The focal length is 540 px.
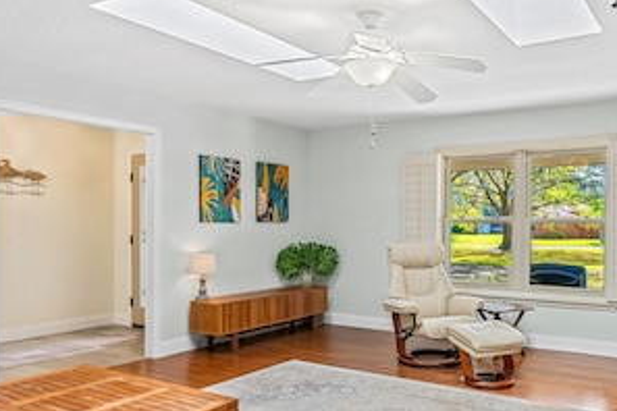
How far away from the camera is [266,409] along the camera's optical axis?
3542 mm

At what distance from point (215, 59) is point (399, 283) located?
2.40m

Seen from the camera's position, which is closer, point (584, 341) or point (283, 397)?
point (283, 397)

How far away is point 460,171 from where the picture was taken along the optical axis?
18.7 feet

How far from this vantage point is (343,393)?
378 centimetres

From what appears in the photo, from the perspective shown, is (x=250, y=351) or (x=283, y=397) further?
(x=250, y=351)

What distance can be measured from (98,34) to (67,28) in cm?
16

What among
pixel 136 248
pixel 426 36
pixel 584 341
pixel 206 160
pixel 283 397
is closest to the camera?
pixel 426 36

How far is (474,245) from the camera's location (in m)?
5.55

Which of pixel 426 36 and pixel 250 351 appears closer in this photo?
pixel 426 36

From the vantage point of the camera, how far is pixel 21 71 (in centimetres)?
442

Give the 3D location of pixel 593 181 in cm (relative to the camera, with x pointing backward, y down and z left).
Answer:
(-470, -23, -271)

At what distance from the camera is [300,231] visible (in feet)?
22.2

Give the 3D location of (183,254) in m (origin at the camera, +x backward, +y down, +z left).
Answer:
(-5.49, 0.48, 1.11)

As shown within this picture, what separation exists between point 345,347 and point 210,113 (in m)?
2.67

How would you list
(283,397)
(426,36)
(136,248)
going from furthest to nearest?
(136,248) > (283,397) > (426,36)

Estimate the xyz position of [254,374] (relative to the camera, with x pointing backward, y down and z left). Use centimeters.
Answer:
(-439, 134, 38)

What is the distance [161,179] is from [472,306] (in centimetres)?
302

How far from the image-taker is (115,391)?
2728mm

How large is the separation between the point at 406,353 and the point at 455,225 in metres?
1.75

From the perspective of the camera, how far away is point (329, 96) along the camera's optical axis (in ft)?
16.3

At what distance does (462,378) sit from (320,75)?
104 inches

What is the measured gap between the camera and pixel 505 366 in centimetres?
378
